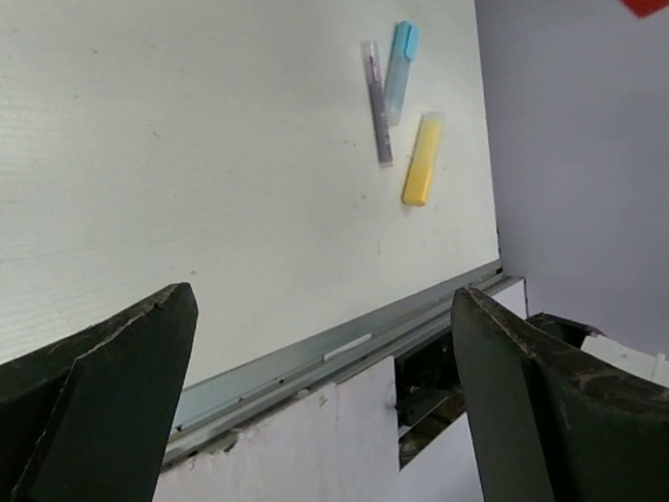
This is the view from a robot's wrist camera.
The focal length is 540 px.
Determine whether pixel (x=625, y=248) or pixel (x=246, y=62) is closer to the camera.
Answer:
Pixel (x=246, y=62).
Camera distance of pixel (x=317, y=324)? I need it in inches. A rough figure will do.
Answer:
17 inches.
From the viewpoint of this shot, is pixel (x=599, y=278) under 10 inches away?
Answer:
No.
